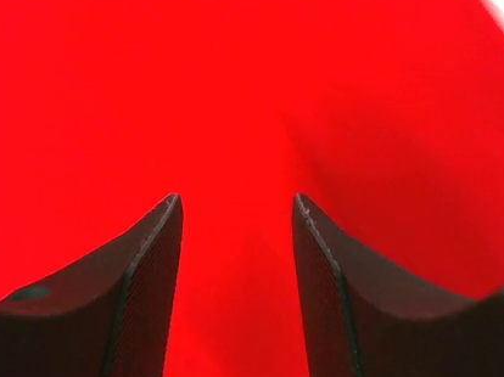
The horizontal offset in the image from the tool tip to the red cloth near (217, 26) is 1 cm to the left.
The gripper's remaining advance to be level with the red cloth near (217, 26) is 12 cm.
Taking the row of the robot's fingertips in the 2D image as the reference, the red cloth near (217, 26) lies above it.
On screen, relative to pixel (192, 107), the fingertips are lower.
